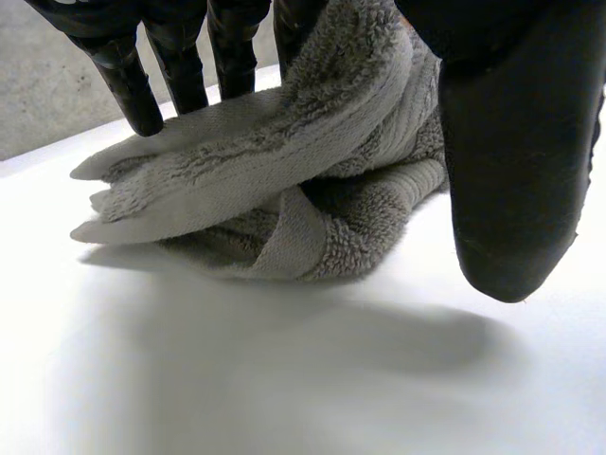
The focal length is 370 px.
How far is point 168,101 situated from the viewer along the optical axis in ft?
2.389

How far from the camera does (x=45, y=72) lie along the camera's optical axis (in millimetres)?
570

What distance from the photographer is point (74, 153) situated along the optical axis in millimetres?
489

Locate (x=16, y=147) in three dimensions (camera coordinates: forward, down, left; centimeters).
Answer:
(55.7, -12.6, 43.5)

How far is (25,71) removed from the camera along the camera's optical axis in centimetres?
55.0

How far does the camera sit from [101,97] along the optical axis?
2.092ft

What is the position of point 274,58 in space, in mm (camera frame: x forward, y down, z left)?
(929, -432, 75)

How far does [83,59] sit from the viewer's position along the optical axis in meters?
0.606

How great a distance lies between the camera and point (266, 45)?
90.6 centimetres

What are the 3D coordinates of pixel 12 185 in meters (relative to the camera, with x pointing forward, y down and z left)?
(0.406, -0.050, 0.321)

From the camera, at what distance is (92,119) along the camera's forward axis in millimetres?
632

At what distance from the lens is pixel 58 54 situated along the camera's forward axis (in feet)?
1.900
